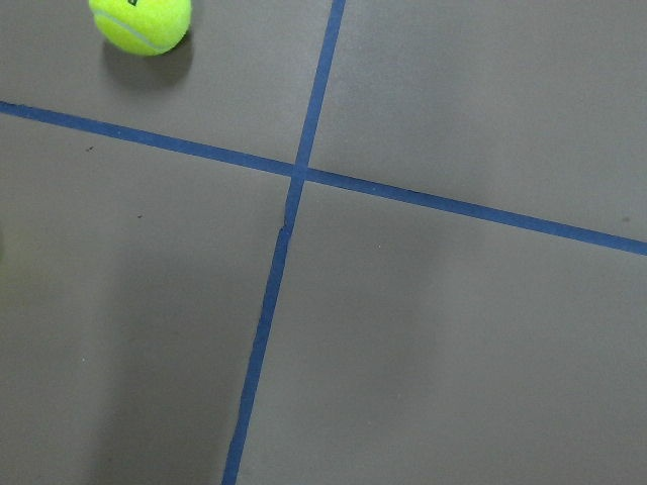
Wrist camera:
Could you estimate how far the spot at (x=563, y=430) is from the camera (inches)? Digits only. 13.8
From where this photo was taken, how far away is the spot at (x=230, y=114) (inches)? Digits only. 14.2
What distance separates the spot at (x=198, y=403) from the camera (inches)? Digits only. 13.5
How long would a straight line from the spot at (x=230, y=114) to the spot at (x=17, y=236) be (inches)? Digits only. 7.2
